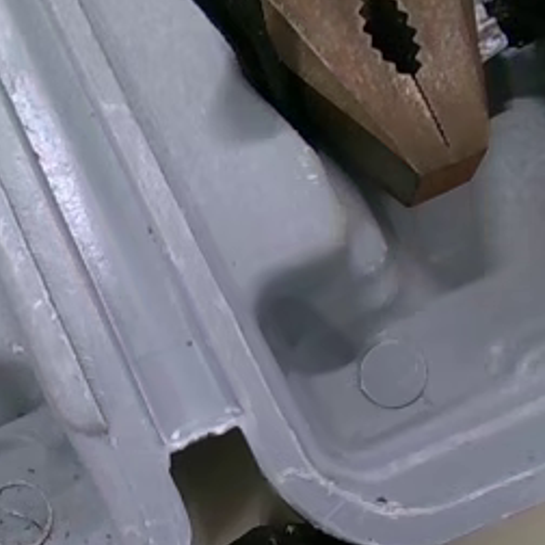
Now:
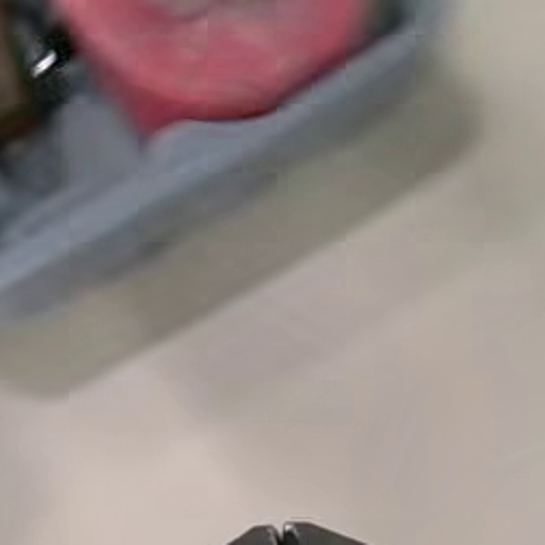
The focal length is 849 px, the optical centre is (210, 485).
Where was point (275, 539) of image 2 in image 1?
on the gripper
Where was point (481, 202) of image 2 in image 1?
out of view
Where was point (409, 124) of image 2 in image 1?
out of view
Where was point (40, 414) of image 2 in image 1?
out of view
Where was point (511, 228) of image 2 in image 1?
out of view
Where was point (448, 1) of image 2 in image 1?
out of view
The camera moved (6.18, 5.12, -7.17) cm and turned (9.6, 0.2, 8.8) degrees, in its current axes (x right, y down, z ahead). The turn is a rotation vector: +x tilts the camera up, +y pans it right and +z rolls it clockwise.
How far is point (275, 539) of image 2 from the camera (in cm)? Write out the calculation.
In image 1: it moves with the camera, so can't triangulate
Depth by eye ≈ 9.3 cm
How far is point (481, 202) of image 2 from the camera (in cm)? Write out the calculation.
In image 1: out of view, so can't triangulate
Depth by eye ≈ 17.3 cm
